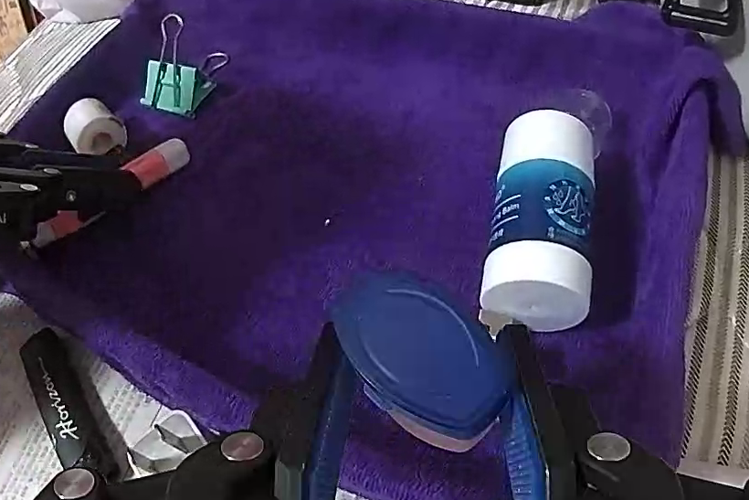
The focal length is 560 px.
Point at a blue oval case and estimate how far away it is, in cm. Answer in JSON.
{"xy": [421, 356], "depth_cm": 9.6}
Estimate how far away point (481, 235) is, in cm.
21.7
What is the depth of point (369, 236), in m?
0.222
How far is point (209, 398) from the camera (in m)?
0.150
